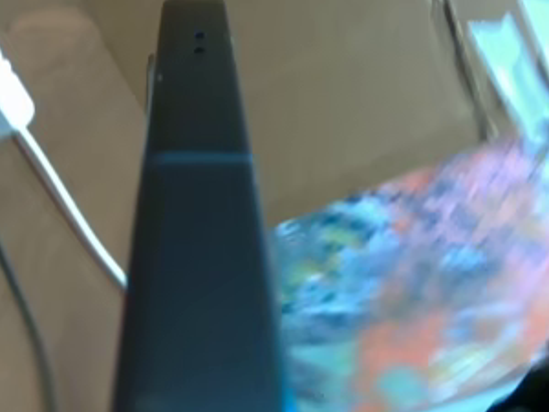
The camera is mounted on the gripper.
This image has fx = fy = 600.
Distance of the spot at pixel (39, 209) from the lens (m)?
0.519
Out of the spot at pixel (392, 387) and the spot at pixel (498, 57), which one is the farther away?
spot at pixel (392, 387)
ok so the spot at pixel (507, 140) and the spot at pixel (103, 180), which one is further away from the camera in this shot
spot at pixel (507, 140)
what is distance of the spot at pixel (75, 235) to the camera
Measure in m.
0.562
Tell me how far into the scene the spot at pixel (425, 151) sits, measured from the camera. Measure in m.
0.926
